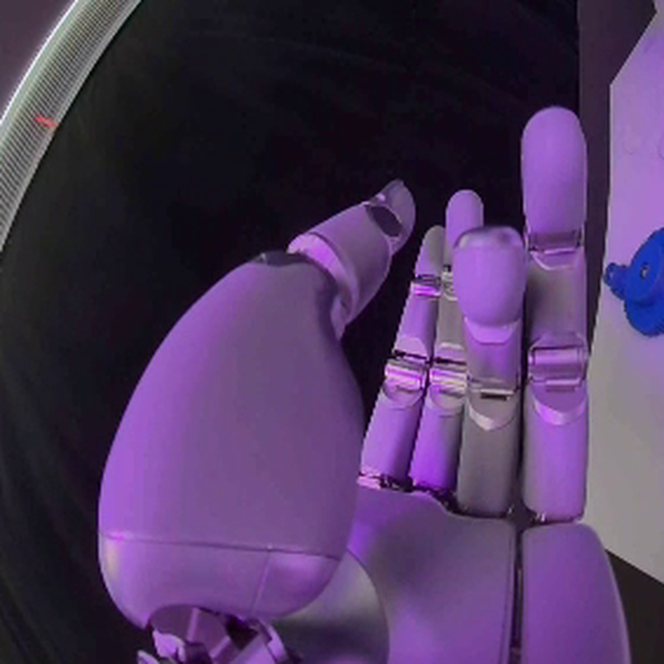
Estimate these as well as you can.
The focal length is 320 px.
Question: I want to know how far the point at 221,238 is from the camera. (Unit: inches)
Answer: 27.5 inches

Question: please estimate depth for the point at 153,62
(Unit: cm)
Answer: 88.0 centimetres

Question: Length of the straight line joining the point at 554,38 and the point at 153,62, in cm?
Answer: 135.0 centimetres

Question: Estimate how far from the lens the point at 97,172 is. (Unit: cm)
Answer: 82.5 centimetres

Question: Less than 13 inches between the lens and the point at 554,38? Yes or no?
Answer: No

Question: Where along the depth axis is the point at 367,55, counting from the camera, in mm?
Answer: 721 millimetres

